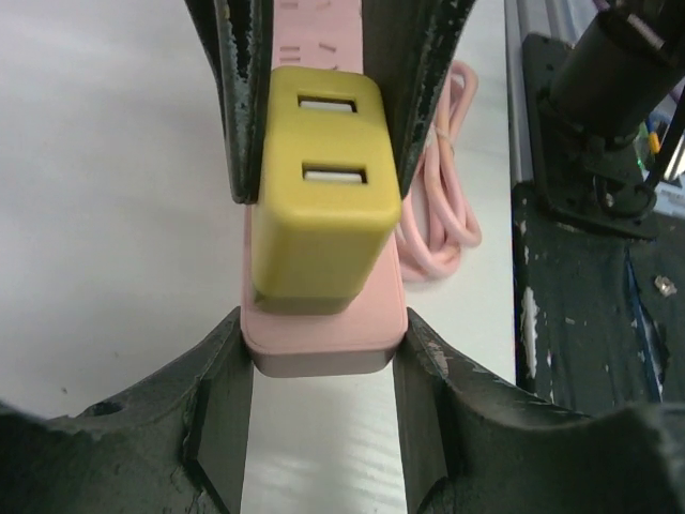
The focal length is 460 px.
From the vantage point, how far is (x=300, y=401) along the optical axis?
0.578 feet

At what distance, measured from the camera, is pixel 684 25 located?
0.743ft

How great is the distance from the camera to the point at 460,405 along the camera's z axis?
74mm

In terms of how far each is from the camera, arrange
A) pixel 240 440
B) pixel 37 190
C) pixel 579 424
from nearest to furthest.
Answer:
pixel 579 424 → pixel 240 440 → pixel 37 190

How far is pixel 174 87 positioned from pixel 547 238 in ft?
0.734

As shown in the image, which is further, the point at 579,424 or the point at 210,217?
the point at 210,217

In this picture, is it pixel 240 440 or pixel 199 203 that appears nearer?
pixel 240 440

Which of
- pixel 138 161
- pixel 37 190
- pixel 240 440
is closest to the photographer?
pixel 240 440

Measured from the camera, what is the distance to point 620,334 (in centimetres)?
22.8

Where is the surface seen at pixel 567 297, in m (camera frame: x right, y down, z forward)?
(0.113, 0.020, 0.234)

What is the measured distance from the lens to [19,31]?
0.844 ft

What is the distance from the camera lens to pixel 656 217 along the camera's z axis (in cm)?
27.5

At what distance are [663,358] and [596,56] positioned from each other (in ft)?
0.566

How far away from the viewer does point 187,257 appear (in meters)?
0.200

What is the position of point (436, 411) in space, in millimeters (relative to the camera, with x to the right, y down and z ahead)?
(17, 28, 82)

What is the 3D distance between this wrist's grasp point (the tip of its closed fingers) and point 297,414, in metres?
0.048

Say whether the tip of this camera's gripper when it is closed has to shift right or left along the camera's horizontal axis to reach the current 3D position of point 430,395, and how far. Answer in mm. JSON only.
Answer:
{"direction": "right", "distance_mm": 22}

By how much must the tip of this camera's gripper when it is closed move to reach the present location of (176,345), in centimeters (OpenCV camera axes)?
(-5.9, 1.5, 2.8)

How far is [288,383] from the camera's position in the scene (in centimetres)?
17.9

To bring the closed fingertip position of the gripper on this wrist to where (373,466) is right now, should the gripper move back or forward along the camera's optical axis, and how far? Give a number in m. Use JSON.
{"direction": "forward", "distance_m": 0.019}

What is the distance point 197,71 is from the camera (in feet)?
0.888

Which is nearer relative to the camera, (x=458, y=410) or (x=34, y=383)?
(x=458, y=410)

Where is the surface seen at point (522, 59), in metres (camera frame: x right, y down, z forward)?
(0.139, -0.153, 0.360)

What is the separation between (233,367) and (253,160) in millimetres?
46

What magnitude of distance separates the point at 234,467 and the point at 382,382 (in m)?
0.093

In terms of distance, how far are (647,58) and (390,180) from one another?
0.816ft

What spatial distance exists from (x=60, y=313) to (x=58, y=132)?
101 millimetres
